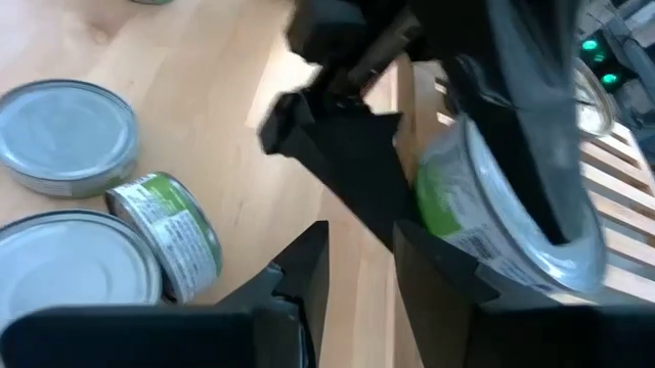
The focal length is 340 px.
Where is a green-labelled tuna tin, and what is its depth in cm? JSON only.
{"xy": [150, 202], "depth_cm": 18.6}
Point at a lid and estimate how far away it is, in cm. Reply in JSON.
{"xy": [67, 121], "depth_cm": 23.7}
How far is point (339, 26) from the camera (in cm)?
12.5
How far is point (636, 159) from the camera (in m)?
0.284
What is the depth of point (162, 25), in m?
0.359
